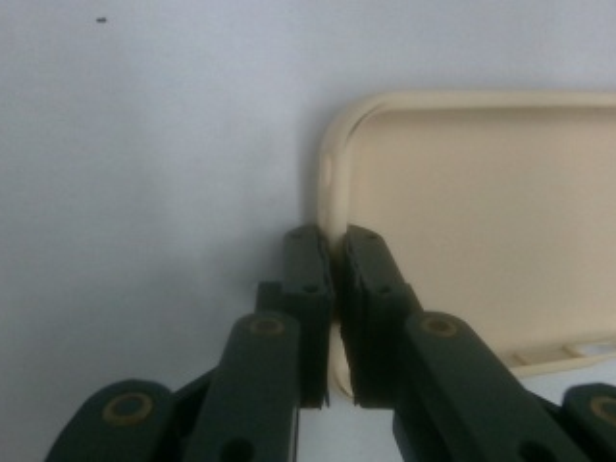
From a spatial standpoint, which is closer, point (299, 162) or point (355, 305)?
point (355, 305)

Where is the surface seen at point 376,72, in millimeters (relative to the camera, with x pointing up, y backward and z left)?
(39, -104, -17)

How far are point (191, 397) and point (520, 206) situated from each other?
3.17 inches

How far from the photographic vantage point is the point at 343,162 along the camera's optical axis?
0.279ft

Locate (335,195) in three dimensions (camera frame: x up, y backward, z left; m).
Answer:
(0.007, -0.085, -0.006)

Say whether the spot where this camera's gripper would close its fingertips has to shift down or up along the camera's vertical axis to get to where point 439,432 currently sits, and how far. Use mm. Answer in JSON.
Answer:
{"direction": "down", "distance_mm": 20}

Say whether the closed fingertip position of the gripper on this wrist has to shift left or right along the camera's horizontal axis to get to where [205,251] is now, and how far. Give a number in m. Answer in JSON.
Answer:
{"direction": "left", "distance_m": 0.029}

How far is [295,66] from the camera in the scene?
0.324 ft

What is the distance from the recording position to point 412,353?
0.212 feet

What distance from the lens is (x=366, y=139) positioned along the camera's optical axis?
0.084 m

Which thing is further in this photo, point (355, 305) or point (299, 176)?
point (299, 176)

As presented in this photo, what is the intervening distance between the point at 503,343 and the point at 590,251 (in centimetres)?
3.2

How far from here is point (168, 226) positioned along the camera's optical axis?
0.098 m

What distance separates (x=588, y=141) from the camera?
97 millimetres

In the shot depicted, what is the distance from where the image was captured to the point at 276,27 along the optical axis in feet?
0.314

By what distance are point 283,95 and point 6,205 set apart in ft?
0.218

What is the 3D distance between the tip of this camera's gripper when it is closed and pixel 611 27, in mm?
102

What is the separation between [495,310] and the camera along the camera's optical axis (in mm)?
103

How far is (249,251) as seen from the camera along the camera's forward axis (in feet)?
0.341

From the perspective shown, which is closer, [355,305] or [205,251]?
[355,305]

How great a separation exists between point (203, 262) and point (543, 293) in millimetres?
85

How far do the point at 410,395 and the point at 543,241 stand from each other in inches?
2.29

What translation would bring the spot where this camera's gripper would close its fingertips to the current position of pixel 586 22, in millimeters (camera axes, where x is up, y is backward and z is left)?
(63, -4, -71)

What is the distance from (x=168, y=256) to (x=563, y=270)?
97mm

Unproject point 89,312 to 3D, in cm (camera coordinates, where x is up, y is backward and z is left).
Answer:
(-1.9, -9.7, 5.2)
